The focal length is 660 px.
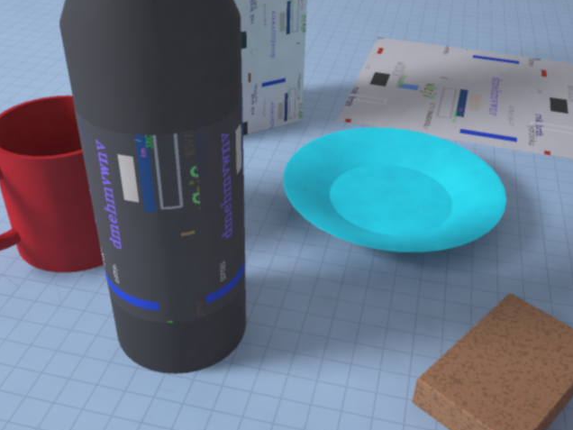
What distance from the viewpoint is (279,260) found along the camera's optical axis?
0.442 metres

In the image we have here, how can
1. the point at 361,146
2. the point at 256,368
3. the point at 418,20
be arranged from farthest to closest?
the point at 418,20, the point at 361,146, the point at 256,368

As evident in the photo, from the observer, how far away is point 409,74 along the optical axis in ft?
2.237

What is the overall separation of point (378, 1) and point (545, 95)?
29.6cm

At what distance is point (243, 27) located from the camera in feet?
1.693

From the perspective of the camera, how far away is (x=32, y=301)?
0.405 m

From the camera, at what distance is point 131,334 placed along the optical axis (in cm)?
35.4

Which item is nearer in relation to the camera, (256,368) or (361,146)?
(256,368)

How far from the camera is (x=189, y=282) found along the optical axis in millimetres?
326

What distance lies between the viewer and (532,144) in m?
0.573

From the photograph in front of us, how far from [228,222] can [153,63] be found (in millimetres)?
94

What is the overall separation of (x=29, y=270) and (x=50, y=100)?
112mm

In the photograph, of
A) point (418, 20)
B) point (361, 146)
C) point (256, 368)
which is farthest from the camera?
point (418, 20)

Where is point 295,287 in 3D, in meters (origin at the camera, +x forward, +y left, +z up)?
(0.421, -0.006, -0.046)

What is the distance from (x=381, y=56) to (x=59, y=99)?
0.390 meters

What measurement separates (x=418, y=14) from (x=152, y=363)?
24.26 inches

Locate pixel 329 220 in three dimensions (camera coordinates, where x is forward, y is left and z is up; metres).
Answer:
(0.458, -0.030, -0.004)

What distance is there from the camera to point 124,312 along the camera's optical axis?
34.6 centimetres

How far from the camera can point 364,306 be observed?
16.11 inches

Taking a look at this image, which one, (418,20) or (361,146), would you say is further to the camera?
(418,20)

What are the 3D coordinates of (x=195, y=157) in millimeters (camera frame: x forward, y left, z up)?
(286, 39, 25)

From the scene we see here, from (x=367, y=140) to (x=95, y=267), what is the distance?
241 millimetres
